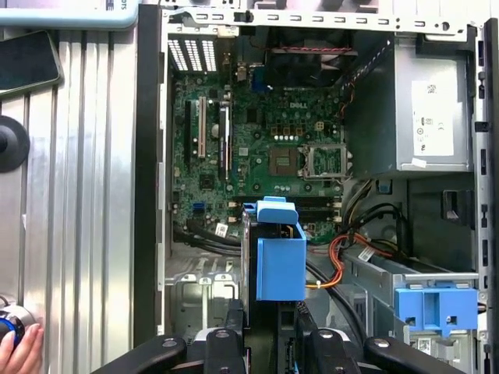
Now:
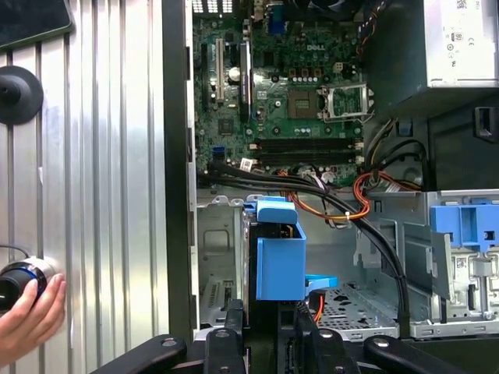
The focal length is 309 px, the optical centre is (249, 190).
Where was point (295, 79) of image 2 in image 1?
[276, 137]
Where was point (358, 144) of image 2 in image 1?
[336, 204]
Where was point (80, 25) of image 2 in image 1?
[69, 78]
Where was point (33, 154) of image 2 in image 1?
[18, 202]
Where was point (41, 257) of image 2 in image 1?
[21, 304]
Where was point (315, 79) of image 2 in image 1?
[296, 137]
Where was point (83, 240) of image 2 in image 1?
[63, 288]
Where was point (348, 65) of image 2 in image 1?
[330, 125]
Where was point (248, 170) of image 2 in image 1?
[223, 235]
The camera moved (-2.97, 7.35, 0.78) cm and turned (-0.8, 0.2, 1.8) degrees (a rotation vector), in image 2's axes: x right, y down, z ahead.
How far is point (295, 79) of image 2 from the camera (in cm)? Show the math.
Same point in image 1: (276, 137)
Lens distortion: small
Corrected for the turn = (276, 137) rotated by (0.8, -0.2, -1.8) degrees = (273, 132)
Shift in y = 132 − 79 = 53 px
Pixels from centre = 132 − 190 = -58 px
Depth = (focal length × move down − pixels from centre × move ahead) / shift = (309 × 7.35 − (-58) × 0.78) / 53 = (2271.15 − (-45.24)) / 53 = 2316.39 / 53 = 43.7 cm
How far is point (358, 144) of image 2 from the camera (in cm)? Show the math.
Same point in image 1: (336, 204)
Lens distortion: small
Corrected for the turn = (336, 204) rotated by (0.8, -0.2, -1.8) degrees = (335, 197)
Shift in y = 197 − 144 = 53 px
Pixels from centre = 197 − 190 = 7 px
Depth = (focal length × move down − pixels from centre × move ahead) / shift = (309 × 7.35 − 7 × 0.78) / 53 = (2271.15 − 5.46) / 53 = 2265.69 / 53 = 42.7 cm
